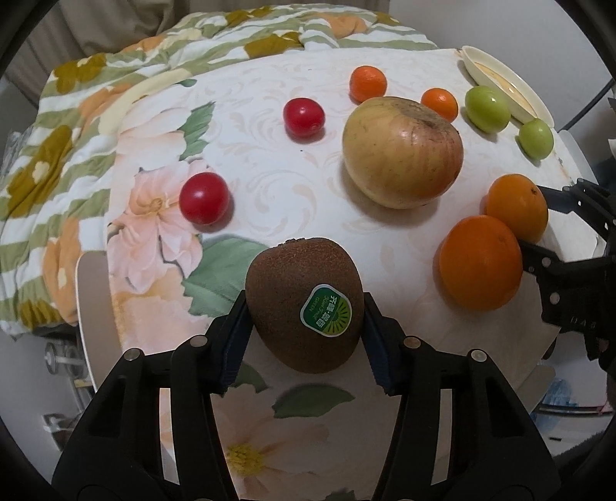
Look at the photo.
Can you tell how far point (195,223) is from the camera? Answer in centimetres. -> About 13 cm from the camera.
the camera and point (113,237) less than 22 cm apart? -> yes
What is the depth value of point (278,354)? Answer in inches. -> I'd estimate 4 in.
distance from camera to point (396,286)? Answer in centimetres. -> Approximately 13 cm.
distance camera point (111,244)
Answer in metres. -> Roughly 0.13 m from the viewpoint.
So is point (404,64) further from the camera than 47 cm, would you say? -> no
